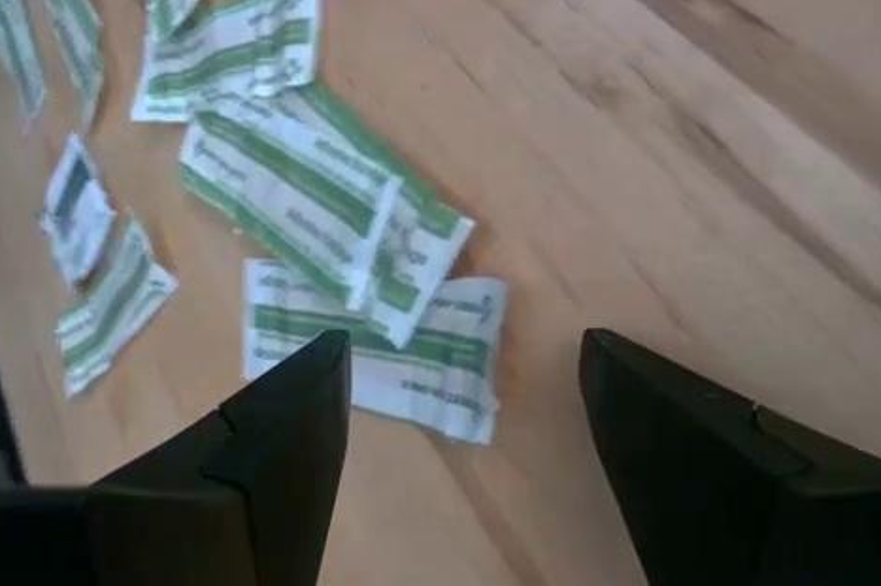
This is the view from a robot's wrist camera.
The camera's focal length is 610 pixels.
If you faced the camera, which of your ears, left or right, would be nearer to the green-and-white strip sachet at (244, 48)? Right.
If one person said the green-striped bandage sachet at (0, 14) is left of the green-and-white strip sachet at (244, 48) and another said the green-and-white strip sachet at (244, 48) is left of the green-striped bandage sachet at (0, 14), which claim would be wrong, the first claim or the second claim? The second claim.
